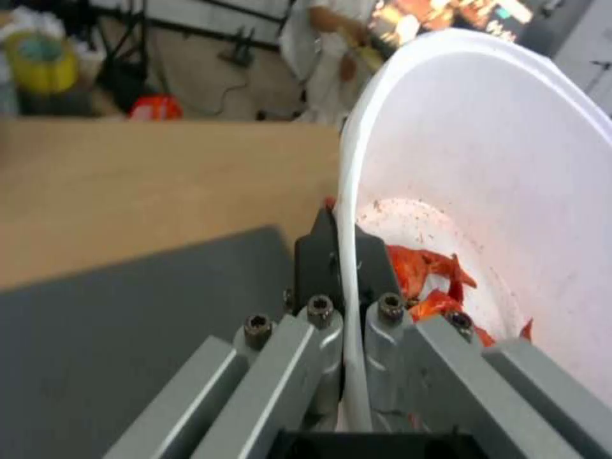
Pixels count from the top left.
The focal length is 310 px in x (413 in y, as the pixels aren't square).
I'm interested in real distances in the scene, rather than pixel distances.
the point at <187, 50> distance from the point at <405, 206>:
279.3 cm.
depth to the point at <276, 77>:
298.3 cm.
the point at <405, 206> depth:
22.5 cm.
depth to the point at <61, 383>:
32.4 cm.
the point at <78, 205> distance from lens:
44.5 cm.
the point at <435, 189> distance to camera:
22.5 cm.
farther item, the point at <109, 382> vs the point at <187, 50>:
The point at <187, 50>.
